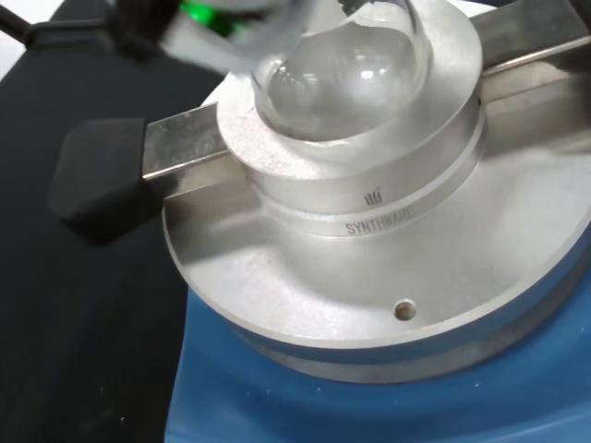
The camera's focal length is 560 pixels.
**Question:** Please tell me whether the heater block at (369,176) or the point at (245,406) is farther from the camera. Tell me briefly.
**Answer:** The point at (245,406) sits farther back.

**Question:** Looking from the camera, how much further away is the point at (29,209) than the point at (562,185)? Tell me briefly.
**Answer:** Looks like 8 in.

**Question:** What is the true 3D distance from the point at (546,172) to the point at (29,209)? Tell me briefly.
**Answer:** roughly 13 in

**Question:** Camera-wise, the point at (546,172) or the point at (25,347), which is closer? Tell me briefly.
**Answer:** The point at (546,172) is closer to the camera.

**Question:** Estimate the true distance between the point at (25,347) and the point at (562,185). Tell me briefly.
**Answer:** It's about 11 in.

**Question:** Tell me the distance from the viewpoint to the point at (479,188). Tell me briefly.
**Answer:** Somewhere near 6 in.

